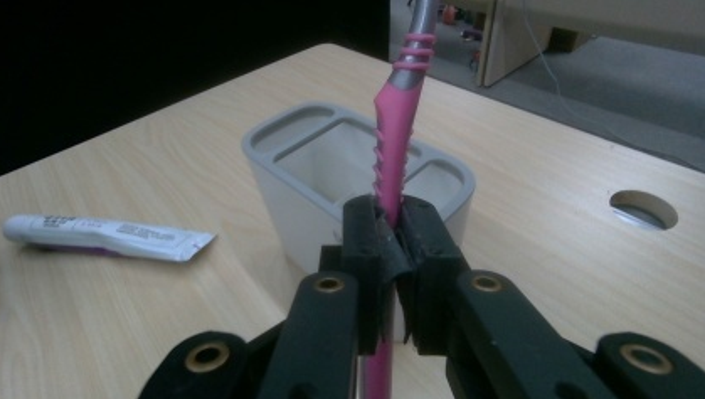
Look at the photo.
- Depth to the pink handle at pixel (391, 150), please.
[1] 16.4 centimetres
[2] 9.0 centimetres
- 2
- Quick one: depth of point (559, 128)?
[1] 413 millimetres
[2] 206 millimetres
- 1
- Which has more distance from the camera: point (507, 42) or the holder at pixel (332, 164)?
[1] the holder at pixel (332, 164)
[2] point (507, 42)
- 2
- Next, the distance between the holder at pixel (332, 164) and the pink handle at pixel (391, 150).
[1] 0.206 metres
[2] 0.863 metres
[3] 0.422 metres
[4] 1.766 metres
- 1
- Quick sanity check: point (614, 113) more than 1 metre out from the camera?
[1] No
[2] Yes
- 2
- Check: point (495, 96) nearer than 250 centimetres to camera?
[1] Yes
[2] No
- 1
